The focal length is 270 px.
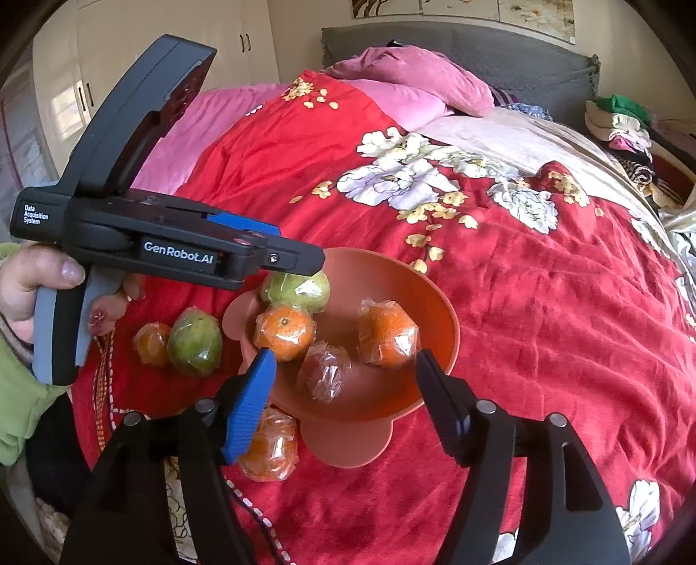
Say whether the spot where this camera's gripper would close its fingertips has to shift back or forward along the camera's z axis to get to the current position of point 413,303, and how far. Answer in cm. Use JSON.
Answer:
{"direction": "forward", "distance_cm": 5.7}

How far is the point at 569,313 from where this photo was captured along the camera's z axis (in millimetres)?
161

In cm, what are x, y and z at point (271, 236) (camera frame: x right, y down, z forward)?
(-3.9, -2.6, 13.6)

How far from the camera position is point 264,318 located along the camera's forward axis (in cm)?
16.6

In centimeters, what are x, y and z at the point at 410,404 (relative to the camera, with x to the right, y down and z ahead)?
(3.4, 6.1, 12.6)

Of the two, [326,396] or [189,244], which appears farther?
[326,396]

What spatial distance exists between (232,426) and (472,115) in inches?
44.67

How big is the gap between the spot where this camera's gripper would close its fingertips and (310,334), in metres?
0.049

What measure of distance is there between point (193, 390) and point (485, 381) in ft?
0.673

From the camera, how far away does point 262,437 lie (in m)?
0.114

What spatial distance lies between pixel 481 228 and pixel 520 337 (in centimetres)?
12.5

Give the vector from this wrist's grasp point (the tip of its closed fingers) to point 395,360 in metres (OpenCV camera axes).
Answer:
(0.028, 0.006, 0.018)

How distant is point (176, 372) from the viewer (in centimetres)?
17.8

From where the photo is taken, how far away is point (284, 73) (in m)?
2.071

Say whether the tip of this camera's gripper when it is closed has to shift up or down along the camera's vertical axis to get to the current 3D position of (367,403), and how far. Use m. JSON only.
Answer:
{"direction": "down", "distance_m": 0.031}

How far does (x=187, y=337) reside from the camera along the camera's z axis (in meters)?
0.166

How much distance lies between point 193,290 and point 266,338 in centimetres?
12.8

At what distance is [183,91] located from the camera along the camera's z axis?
0.084m

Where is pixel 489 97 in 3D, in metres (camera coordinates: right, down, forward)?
(0.541, -0.705, 0.698)

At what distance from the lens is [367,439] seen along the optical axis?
4.58 inches

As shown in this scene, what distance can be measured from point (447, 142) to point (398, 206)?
0.366 meters

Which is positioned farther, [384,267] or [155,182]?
[155,182]

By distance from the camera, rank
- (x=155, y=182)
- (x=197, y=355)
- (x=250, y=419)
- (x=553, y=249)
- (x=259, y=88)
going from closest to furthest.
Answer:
(x=250, y=419), (x=197, y=355), (x=553, y=249), (x=155, y=182), (x=259, y=88)

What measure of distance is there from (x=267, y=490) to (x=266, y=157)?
1.366ft

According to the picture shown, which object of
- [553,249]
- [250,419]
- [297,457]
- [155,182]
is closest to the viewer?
[250,419]

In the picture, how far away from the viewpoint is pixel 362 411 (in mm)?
136

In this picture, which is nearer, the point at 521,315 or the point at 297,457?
the point at 297,457
